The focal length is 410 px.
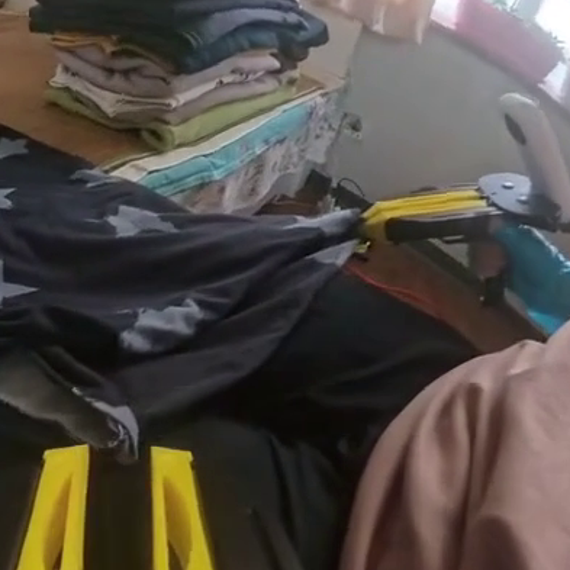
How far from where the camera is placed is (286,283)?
1.097 ft

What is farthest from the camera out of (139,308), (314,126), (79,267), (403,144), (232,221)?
(403,144)

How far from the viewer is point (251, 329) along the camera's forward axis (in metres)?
0.29

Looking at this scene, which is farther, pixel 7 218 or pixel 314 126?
pixel 314 126

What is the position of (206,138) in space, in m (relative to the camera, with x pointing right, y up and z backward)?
(-0.124, 0.274, -0.766)

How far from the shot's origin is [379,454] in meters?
0.22

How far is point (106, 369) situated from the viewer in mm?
237

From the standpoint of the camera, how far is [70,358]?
0.23m

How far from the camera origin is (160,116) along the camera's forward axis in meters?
0.64

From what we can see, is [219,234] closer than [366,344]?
No

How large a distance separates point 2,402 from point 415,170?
5.770 feet

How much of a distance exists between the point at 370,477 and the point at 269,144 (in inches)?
35.71

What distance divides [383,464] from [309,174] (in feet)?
5.45

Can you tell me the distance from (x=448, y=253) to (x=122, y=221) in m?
1.73

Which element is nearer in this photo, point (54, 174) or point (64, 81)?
point (54, 174)

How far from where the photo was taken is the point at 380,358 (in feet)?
0.99

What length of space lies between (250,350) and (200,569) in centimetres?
21.4

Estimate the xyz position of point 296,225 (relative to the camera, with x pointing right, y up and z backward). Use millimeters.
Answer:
(11, 50, -366)

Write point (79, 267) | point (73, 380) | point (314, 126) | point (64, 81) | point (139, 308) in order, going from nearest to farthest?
1. point (73, 380)
2. point (139, 308)
3. point (79, 267)
4. point (64, 81)
5. point (314, 126)

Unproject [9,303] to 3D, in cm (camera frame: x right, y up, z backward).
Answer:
(-20.3, -0.1, -26.8)

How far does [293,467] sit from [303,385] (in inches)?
2.97

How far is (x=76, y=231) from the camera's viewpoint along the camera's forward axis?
361 millimetres

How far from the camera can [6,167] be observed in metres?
0.45
